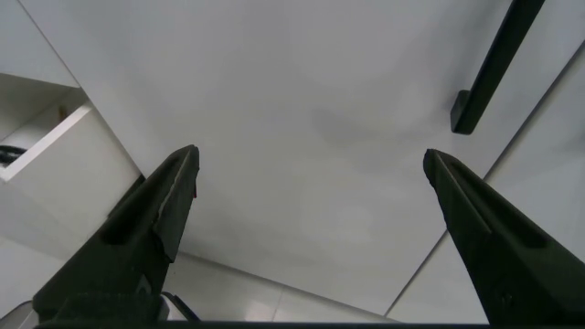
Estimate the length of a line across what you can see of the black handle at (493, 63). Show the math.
Real size ≈ 1.3 cm
Edge pixels: (484, 58), (506, 70)
Size in the image = √((506 − 484)² + (70 − 58)²) = 25 px
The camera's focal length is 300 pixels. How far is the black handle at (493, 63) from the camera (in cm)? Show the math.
Distance = focal length × real size ÷ size in the image = 300 × 1.3 ÷ 25 = 15.6 cm
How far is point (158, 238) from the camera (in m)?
0.085
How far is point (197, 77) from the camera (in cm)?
26.7
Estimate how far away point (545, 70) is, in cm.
17.4
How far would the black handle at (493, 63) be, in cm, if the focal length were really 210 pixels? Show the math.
Distance = focal length × real size ÷ size in the image = 210 × 1.3 ÷ 25 = 10.9 cm
